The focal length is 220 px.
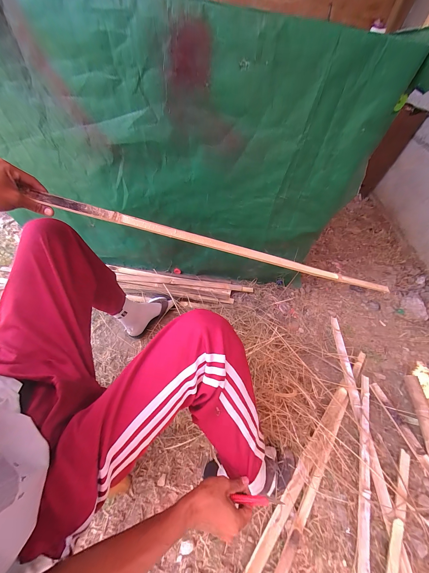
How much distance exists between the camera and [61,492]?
29.6cm

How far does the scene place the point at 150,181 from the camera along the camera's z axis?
2.133ft

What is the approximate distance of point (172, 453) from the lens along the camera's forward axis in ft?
2.096

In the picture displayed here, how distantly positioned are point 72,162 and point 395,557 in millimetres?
1329

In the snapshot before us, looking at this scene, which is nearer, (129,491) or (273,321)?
(129,491)

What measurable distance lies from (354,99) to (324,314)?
796 millimetres

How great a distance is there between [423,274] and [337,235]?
1.624 feet

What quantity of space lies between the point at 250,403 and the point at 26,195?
570 millimetres

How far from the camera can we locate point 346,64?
0.455 m

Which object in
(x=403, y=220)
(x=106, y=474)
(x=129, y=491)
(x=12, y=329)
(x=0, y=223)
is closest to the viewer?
(x=106, y=474)

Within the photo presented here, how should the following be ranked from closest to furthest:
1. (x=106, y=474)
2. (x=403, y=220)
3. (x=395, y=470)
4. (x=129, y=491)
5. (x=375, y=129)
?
(x=106, y=474)
(x=375, y=129)
(x=129, y=491)
(x=395, y=470)
(x=403, y=220)

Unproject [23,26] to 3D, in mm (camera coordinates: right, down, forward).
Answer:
(-388, -528, 439)

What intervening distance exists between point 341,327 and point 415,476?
50.6cm

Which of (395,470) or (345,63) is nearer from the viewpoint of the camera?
(345,63)

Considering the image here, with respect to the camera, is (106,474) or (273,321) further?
(273,321)

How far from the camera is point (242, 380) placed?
0.379 meters

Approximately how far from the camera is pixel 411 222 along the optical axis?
4.416 ft

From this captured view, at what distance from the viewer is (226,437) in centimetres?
40.5

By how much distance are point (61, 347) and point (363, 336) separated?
1.099m

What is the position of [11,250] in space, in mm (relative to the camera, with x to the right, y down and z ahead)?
(-961, -172, 1021)

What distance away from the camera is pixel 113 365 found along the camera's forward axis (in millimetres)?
774

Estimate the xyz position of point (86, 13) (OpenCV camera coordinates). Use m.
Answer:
(-0.242, -0.516, 0.409)

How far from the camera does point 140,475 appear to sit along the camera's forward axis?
0.597 meters
